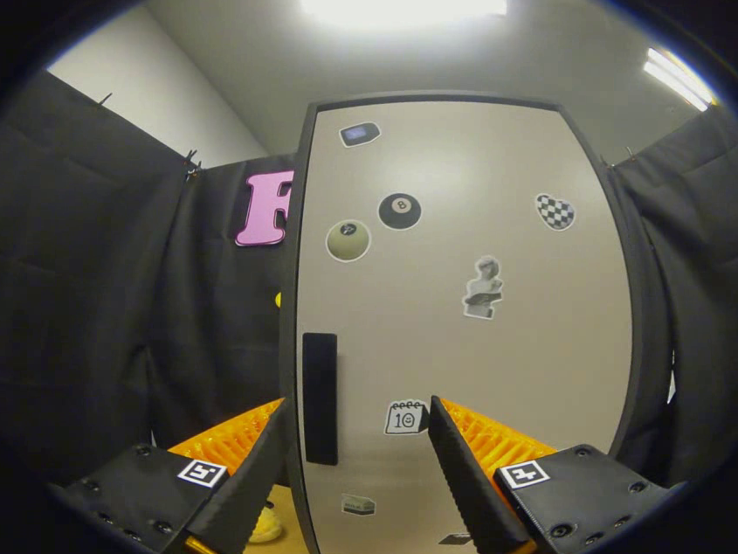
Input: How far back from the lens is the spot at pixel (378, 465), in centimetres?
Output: ~20.9 centimetres
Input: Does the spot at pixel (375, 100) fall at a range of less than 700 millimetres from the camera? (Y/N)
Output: Y
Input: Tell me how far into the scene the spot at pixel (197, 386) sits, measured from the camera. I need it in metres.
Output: ~0.712 metres
